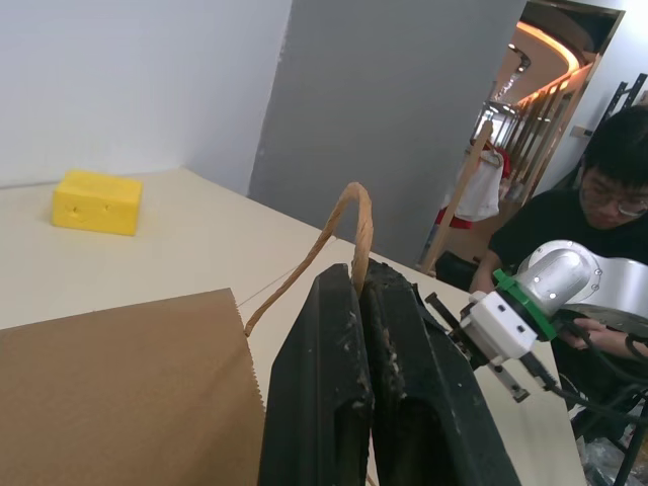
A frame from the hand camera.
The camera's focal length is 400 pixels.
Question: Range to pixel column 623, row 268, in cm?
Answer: 32.6 cm.

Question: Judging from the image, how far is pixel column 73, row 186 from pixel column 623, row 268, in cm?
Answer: 58.5 cm.

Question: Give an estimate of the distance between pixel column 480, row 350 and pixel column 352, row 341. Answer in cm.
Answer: 30.1 cm.

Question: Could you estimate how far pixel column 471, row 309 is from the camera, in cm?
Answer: 32.8 cm.

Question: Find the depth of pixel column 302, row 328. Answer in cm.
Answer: 7.1 cm.

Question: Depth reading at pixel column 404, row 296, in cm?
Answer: 7.4 cm.

